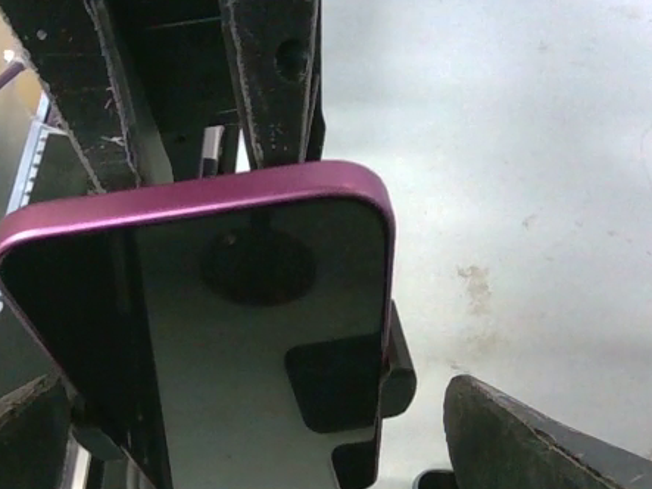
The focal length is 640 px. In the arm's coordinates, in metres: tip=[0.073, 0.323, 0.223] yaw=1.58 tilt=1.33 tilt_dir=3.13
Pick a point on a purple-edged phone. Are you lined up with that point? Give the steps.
Purple-edged phone: at (197, 289)
Spot straight below the gripper: (253, 387)
Error right in the picture ~ -0.013 m
Error up in the picture ~ 0.004 m
Picture right, in the arm's axes = (cos(yaw), sin(yaw)) = (cos(1.58), sin(1.58)) = (-0.009, 1.000)
Picture up, in the arm's axes = (-sin(yaw), cos(yaw)) = (-1.000, -0.009)
Move = error right * picture right + error up * picture up = -0.013 * (-0.009, 1.000) + 0.004 * (-1.000, -0.009) = (-0.004, -0.013) m
Target = tip + move = (0.073, 0.323) + (-0.004, -0.013) = (0.069, 0.310) m
Distance to move = sqrt((-0.004)**2 + (-0.013)**2) = 0.014 m
Lined up (within 0.02 m)? 0.014 < 0.02, so yes
